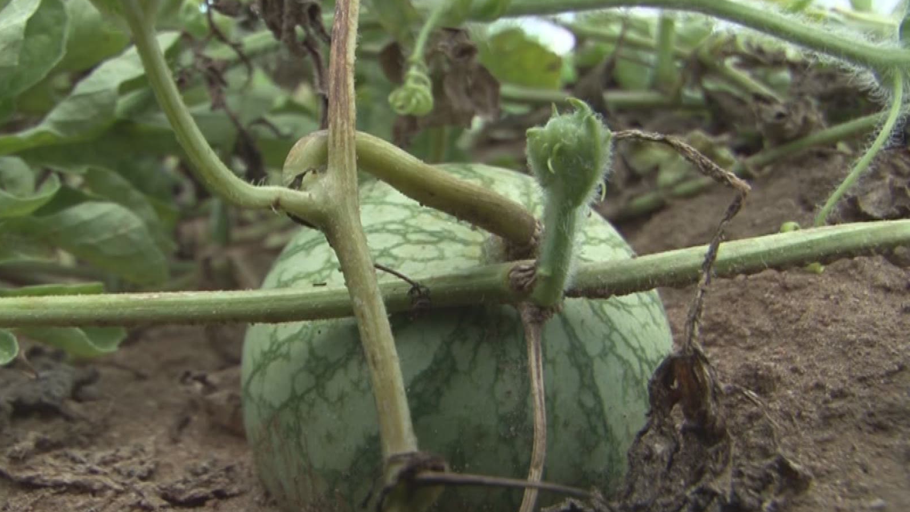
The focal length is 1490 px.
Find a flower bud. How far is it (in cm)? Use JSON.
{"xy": [569, 154], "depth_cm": 51.3}
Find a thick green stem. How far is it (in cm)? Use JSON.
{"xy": [423, 183], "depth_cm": 56.1}
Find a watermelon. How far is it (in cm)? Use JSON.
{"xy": [445, 374], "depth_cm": 59.4}
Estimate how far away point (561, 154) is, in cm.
51.3
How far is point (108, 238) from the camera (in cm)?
74.6
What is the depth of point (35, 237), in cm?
73.5
